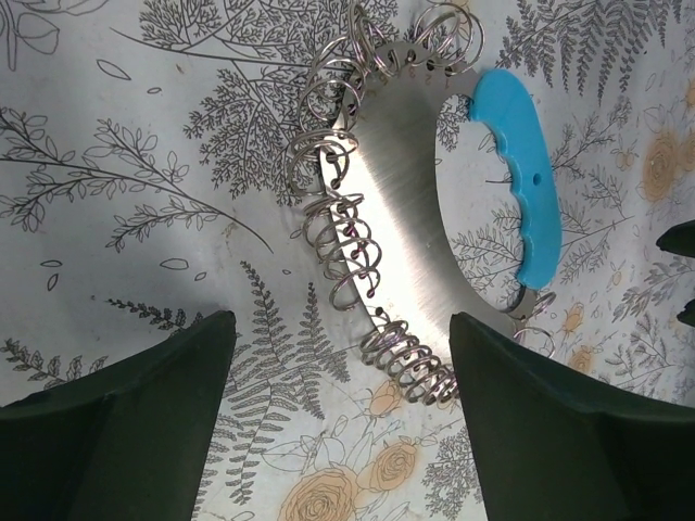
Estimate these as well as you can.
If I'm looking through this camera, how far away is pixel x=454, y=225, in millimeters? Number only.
194

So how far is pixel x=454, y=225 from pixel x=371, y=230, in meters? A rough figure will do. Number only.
0.05

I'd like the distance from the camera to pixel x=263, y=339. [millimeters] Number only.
158

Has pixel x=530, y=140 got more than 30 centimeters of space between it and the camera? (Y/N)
N.

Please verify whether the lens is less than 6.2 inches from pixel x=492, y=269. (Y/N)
N.

